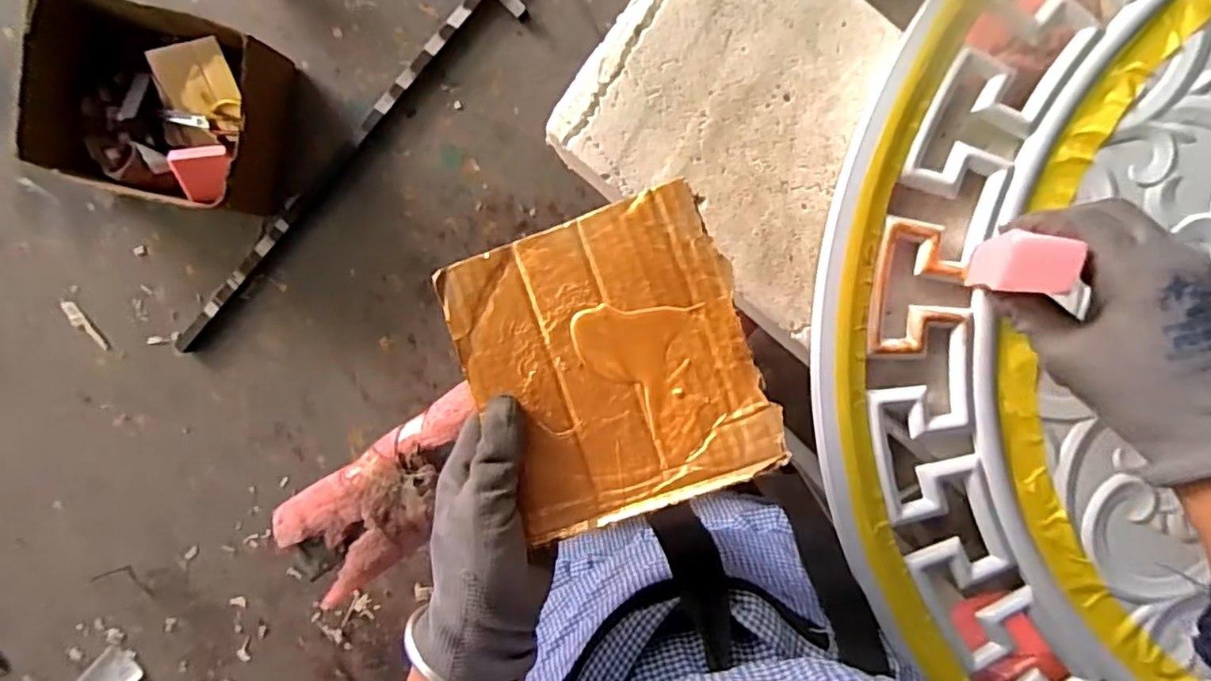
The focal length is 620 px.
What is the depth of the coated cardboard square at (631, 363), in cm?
33.4
